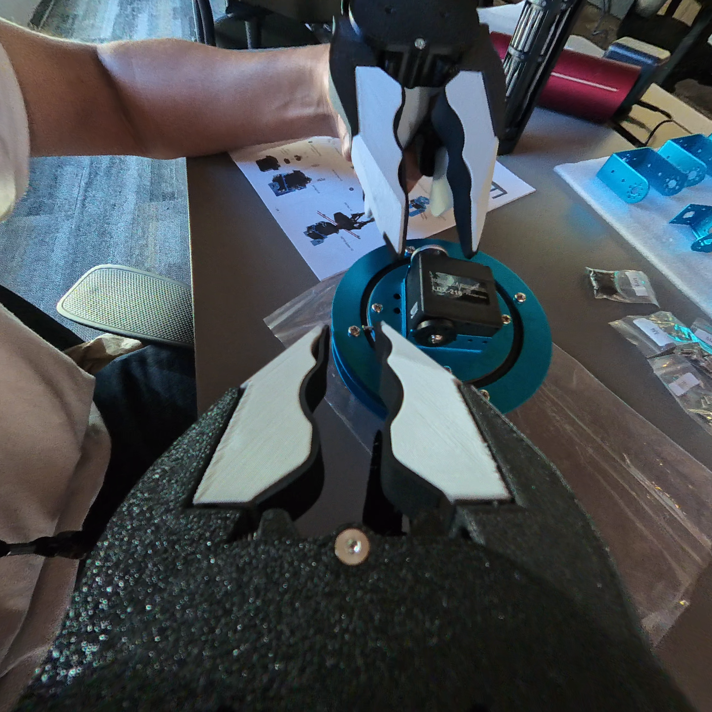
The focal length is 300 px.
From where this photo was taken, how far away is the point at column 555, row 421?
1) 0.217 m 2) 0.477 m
1

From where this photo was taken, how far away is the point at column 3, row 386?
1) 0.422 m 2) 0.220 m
2

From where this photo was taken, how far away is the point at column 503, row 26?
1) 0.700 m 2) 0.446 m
2

